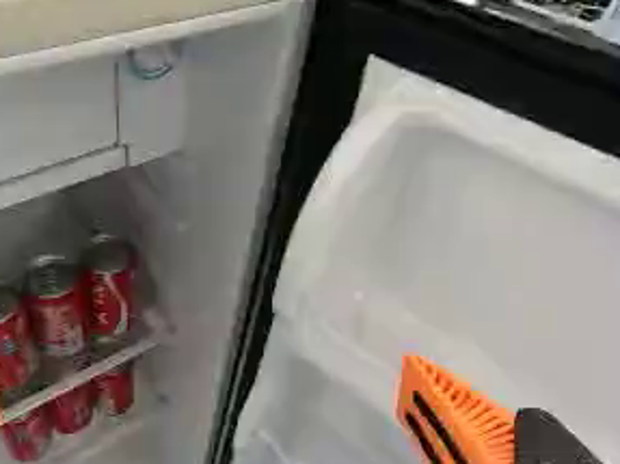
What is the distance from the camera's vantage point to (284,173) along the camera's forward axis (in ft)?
1.100

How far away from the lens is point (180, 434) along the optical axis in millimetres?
650

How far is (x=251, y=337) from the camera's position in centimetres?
45.0

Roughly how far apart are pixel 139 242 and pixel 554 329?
37.8 centimetres

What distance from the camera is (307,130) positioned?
1.003 feet

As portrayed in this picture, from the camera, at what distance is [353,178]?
244 millimetres

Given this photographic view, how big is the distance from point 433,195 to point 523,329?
77 millimetres

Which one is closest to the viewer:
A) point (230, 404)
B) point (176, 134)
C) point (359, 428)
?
point (359, 428)

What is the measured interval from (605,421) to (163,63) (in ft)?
1.021

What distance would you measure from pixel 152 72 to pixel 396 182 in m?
0.174

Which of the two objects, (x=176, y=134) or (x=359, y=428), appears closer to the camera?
(x=359, y=428)

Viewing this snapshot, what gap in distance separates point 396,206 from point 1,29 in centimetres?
20.2

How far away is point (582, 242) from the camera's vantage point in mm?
241

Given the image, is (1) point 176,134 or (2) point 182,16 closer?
(2) point 182,16

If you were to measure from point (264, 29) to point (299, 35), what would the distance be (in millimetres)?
24

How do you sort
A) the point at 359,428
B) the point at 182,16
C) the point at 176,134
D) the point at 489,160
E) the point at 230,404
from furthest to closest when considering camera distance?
the point at 230,404 → the point at 176,134 → the point at 359,428 → the point at 489,160 → the point at 182,16

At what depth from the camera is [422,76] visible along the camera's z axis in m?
0.251

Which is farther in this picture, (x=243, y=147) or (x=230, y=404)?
(x=230, y=404)

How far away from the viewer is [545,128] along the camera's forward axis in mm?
233

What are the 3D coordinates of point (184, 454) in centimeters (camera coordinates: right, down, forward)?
(-16.9, 30.5, 67.1)

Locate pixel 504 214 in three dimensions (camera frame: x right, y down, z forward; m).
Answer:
(0.084, -0.007, 0.255)

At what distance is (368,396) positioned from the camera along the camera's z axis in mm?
288

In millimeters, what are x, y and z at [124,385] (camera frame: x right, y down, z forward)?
(-227, 190, 595)
